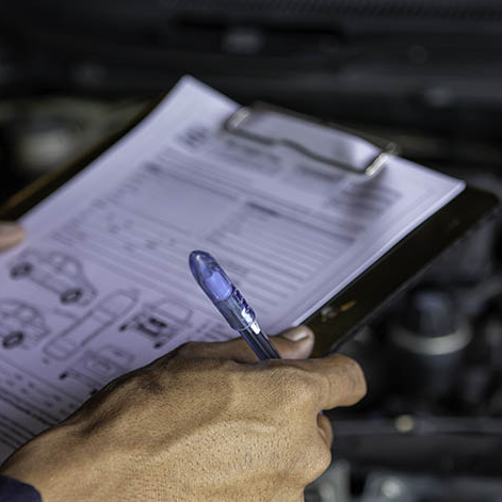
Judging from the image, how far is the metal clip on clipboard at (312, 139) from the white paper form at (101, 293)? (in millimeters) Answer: 136 millimeters.
